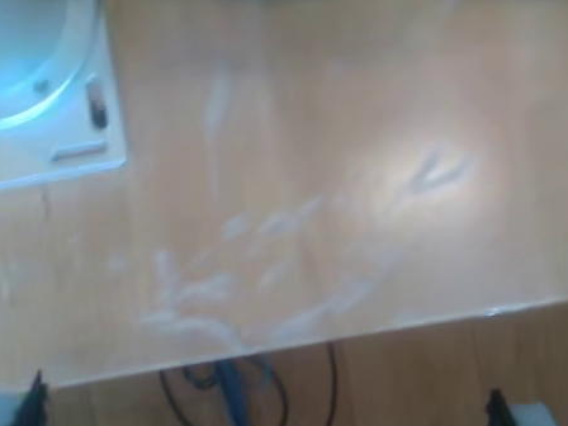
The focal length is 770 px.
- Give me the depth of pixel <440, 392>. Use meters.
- 1.204 m
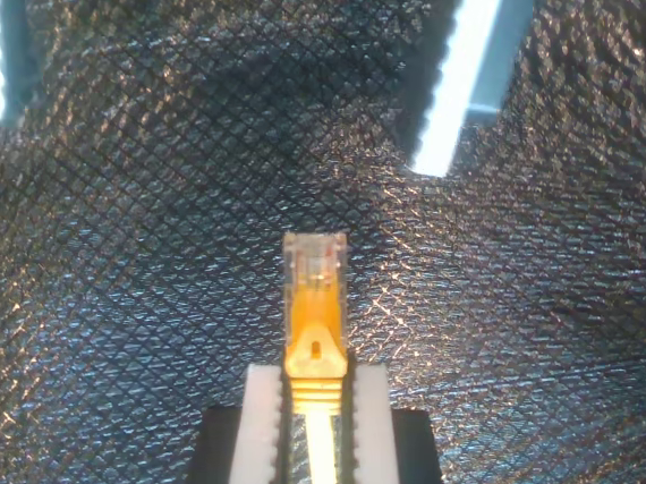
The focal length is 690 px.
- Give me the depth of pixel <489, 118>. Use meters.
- 0.383 m
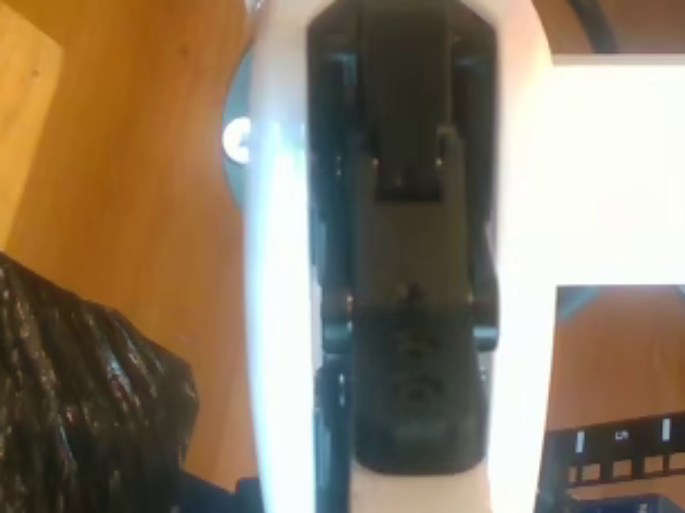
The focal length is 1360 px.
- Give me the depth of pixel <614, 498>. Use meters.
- 0.596 m
